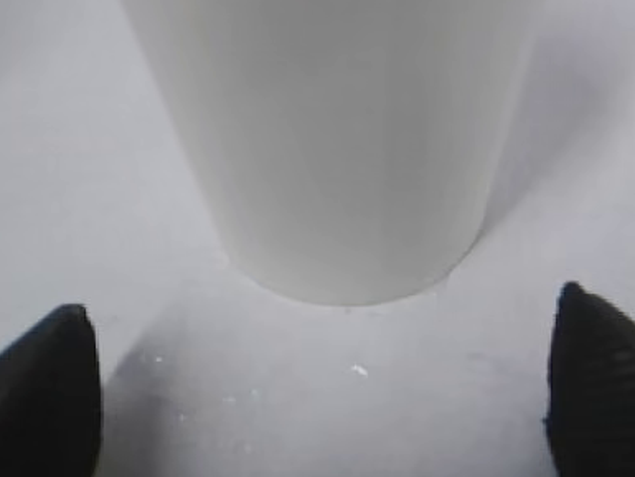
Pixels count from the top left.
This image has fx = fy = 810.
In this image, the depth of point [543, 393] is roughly 12.8 centimeters.
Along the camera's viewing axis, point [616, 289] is 13.9 centimeters out.
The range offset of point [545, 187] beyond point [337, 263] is 2.5 centimeters.
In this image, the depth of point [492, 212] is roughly 15.2 centimeters.
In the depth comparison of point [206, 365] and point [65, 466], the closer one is point [65, 466].
